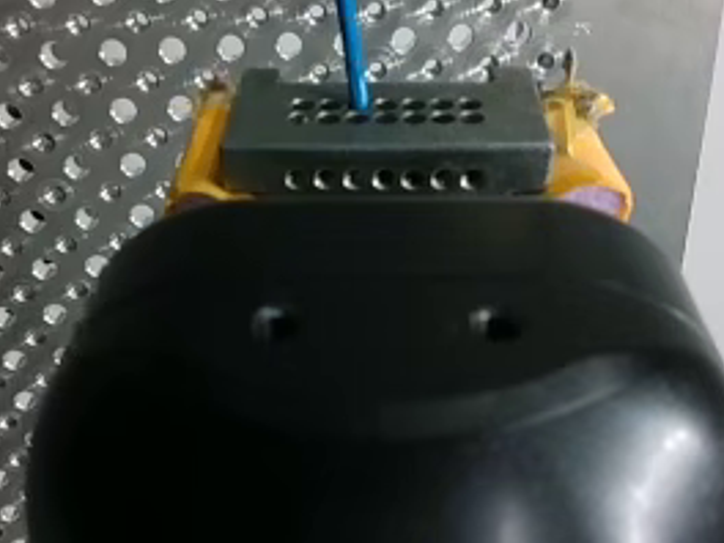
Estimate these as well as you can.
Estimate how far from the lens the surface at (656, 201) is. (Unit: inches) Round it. 13
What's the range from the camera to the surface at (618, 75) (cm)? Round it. 30
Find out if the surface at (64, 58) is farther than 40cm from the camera No
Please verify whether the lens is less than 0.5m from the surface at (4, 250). Yes
